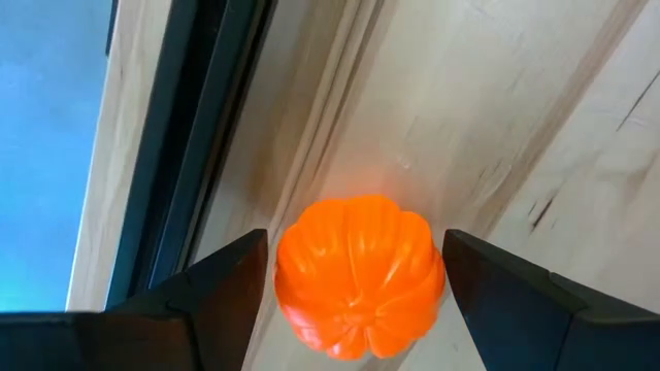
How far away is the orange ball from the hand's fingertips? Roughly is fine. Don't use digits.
Nineteen millimetres
